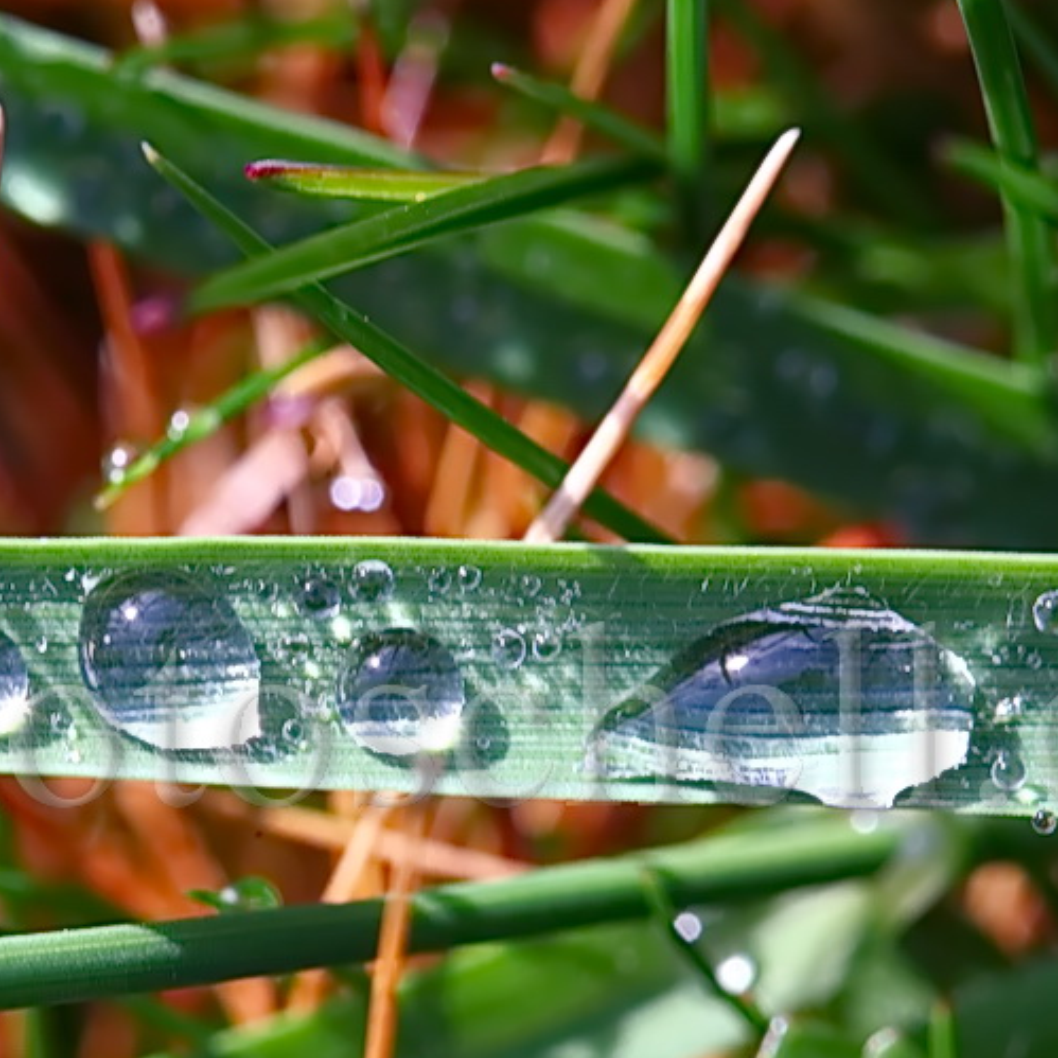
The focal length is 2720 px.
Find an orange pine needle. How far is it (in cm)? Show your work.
Position in the image: (662, 350)
Opposite edges: (541, 541), (798, 130)
Size in pixels = √((798 - 541)² + (541 - 130)²) = 485 px
True size ≈ 1.5 cm
Distance from the camera = focal length × true size / size in pixels = 2720 × 1.5 / 485 = 8.4 cm
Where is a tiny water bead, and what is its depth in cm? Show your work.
Position in the image: (800, 704)
Opposite edges: (598, 728), (972, 690)
Size in pixels = √((972 - 598)² + (728 - 690)²) = 376 px
True size ≈ 1.1 cm
Distance from the camera = focal length × true size / size in pixels = 2720 × 1.1 / 376 = 8.0 cm
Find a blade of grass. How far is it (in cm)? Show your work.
Position in the image: (408, 361)
Opposite edges: (147, 155), (641, 535)
Size in pixels = √((641 - 147)² + (535 - 155)²) = 623 px
True size ≈ 1.9 cm
Distance from the camera = focal length × true size / size in pixels = 2720 × 1.9 / 623 = 8.3 cm
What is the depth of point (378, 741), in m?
0.077
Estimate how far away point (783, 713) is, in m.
0.077
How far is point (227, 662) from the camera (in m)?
0.078
